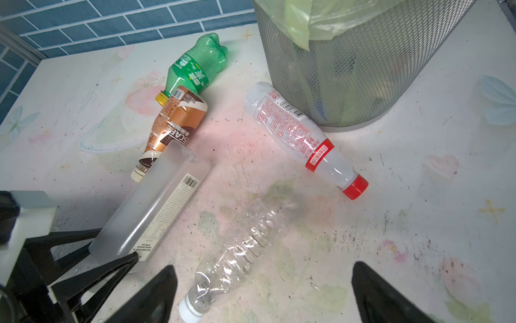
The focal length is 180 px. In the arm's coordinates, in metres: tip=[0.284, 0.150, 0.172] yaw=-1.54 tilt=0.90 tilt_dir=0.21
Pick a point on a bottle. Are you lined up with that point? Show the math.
Bottle: pixel (294, 131)
Going straight down, the gripper lands at: (288, 261)
Error right in the image ≈ 0.024 m
Error up in the image ≈ 0.149 m
Image right, in the arm's axes = (cos(yaw), sin(yaw)) = (cos(-1.54), sin(-1.54)) = (0.031, -1.000)
Image up, in the arm's axes = (-sin(yaw), cos(yaw)) = (1.000, 0.031)
Move = error right * image right + error up * image up = 0.024 * (0.031, -1.000) + 0.149 * (1.000, 0.031) = (0.150, -0.019) m
New position = tip + move = (0.284, 0.150) + (0.150, -0.019) = (0.434, 0.131) m
Length of the move = sqrt(0.150^2 + (-0.019)^2) = 0.151 m
Lined up (within 0.02 m)? 0.151 >= 0.02, so no
